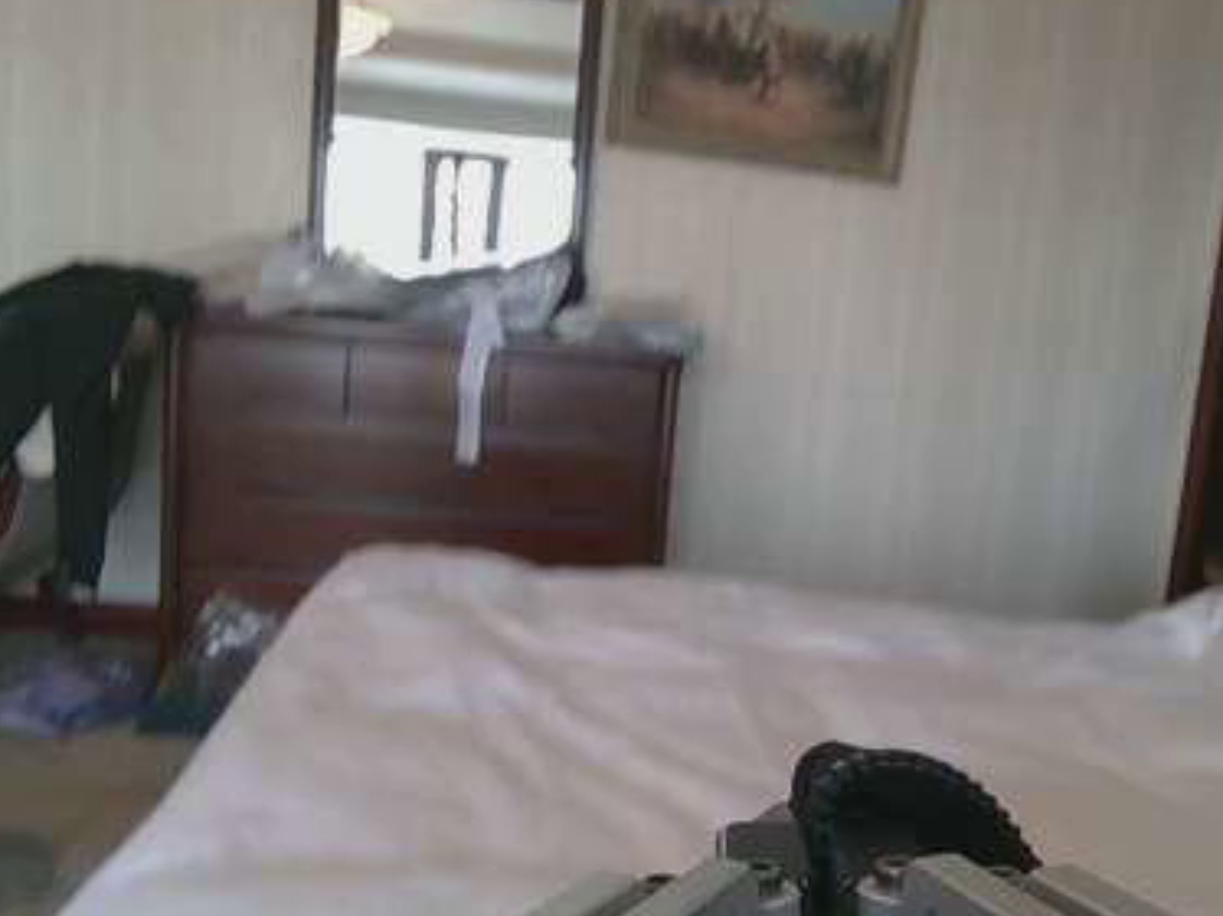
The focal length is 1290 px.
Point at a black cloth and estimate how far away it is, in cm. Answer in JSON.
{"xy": [37, 348], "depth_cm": 250.5}
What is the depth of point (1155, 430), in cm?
373.7
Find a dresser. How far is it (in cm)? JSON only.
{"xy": [315, 423], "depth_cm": 293.6}
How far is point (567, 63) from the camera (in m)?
3.29
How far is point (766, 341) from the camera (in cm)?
352.5
